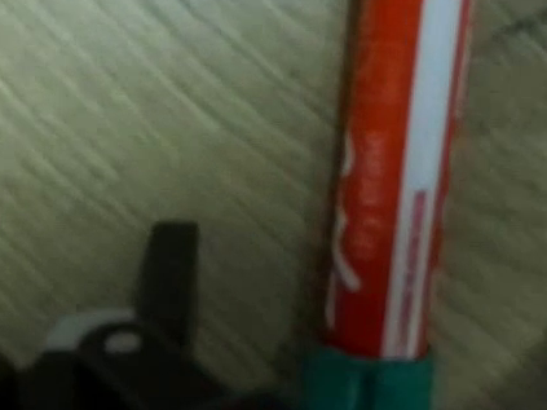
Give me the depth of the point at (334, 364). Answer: 15.8 centimetres.
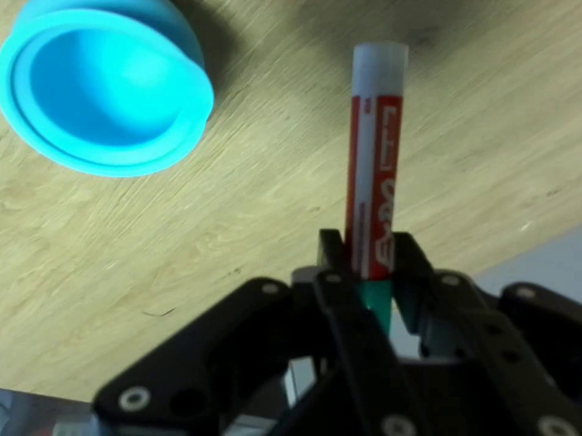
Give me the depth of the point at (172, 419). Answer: 8.2 centimetres.
